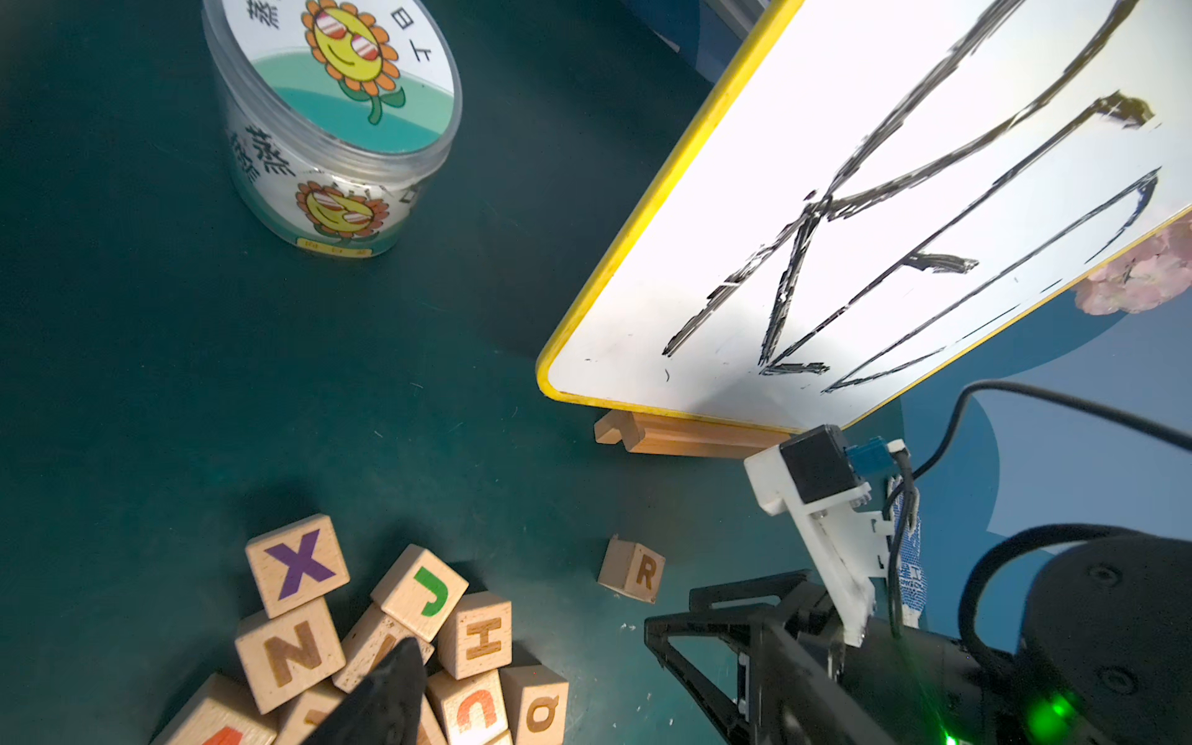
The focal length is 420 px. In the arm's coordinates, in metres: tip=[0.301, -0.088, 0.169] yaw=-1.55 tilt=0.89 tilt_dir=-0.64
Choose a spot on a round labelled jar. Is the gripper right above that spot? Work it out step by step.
Round labelled jar: at (337, 79)
Spot straight below the gripper: (424, 566)
Offset right in the picture: about -0.058 m
Offset up in the picture: about 0.165 m
Picture right, in the arm's axes = (cos(yaw), sin(yaw)) = (cos(-1.55), sin(-1.55)) = (0.021, -1.000)
Picture up, in the arm's axes = (-sin(yaw), cos(yaw)) = (1.000, 0.021)
Move = offset right * picture right + offset up * picture up = -0.058 * (0.021, -1.000) + 0.165 * (1.000, 0.021) = (0.164, 0.061) m
Goal = tip + move = (0.301, -0.088) + (0.164, 0.061) = (0.465, -0.027) m
Distance to move = sqrt(0.164^2 + 0.061^2) = 0.175 m
Lined up (within 0.02 m)? 0.175 >= 0.02, so no
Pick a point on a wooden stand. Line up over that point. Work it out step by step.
Wooden stand: at (664, 436)
Spot straight below the gripper: (424, 566)
Offset right in the picture: about 0.132 m
Offset up in the picture: about 0.062 m
Picture right, in the arm's axes = (cos(yaw), sin(yaw)) = (cos(-1.55), sin(-1.55)) = (0.021, -1.000)
Picture up, in the arm's axes = (-sin(yaw), cos(yaw)) = (1.000, 0.021)
Move = offset right * picture right + offset up * picture up = 0.132 * (0.021, -1.000) + 0.062 * (1.000, 0.021) = (0.065, -0.131) m
Goal = tip + move = (0.301, -0.088) + (0.065, -0.131) = (0.366, -0.219) m
Distance to move = sqrt(0.065^2 + (-0.131)^2) = 0.146 m
Lined up to begin with (within 0.02 m)? 0.146 >= 0.02, so no
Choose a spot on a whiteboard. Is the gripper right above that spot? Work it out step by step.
Whiteboard: at (921, 159)
Spot straight below the gripper: (424, 566)
Offset right in the picture: about 0.132 m
Offset up in the picture: about 0.152 m
Picture right, in the arm's axes = (cos(yaw), sin(yaw)) = (cos(-1.55), sin(-1.55)) = (0.021, -1.000)
Picture up, in the arm's axes = (-sin(yaw), cos(yaw)) = (1.000, 0.021)
Move = offset right * picture right + offset up * picture up = 0.132 * (0.021, -1.000) + 0.152 * (1.000, 0.021) = (0.155, -0.129) m
Goal = tip + move = (0.301, -0.088) + (0.155, -0.129) = (0.456, -0.217) m
Distance to move = sqrt(0.155^2 + (-0.129)^2) = 0.202 m
Lined up (within 0.02 m)? 0.202 >= 0.02, so no
